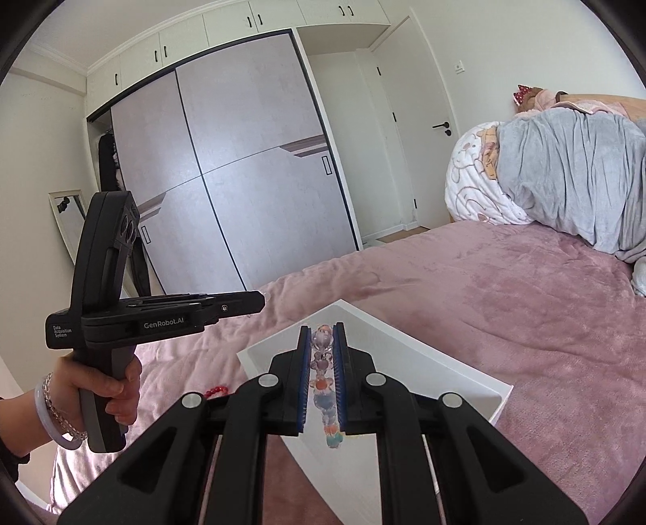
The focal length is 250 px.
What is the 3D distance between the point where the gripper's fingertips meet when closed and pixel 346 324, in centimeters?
25.9

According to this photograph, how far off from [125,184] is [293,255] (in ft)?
4.840

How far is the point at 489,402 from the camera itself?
173 millimetres

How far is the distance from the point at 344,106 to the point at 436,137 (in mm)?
959

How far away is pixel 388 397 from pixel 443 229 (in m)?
0.789

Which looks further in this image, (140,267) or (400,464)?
(140,267)

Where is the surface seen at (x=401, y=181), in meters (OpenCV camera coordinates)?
(0.845, -0.923, 2.444)

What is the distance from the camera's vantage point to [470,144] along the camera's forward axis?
2.393 ft

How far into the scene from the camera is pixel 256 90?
4.531ft

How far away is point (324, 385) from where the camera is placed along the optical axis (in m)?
0.103

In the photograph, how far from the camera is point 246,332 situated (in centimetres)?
52.8

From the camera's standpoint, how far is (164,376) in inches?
16.68

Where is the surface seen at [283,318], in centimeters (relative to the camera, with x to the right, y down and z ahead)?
(-8.8, 11.0, 54.0)

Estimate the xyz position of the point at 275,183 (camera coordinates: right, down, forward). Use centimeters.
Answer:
(-33.2, -59.4, 163.6)

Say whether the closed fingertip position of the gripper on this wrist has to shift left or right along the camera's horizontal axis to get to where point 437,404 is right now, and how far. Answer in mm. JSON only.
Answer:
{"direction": "right", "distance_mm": 36}

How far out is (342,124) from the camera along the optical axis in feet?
6.947

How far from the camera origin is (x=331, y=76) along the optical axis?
6.327 feet

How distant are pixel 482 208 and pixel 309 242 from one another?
4.221 ft

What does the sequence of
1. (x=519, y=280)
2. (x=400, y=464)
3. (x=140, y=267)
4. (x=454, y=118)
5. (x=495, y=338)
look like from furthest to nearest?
(x=140, y=267)
(x=454, y=118)
(x=519, y=280)
(x=495, y=338)
(x=400, y=464)

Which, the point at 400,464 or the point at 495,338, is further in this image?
the point at 495,338

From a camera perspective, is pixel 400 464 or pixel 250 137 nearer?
pixel 400 464

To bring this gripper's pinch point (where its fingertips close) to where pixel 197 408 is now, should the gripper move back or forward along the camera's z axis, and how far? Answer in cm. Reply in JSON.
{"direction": "back", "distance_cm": 7.0}

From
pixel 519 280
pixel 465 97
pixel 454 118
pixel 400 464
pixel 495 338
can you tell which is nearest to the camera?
pixel 400 464

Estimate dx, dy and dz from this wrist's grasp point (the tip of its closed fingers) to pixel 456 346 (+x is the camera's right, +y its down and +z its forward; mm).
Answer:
(220, 92, 223)

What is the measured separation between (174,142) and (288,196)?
965 millimetres

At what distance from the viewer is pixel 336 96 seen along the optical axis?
201.3cm

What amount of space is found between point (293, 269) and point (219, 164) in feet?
3.123
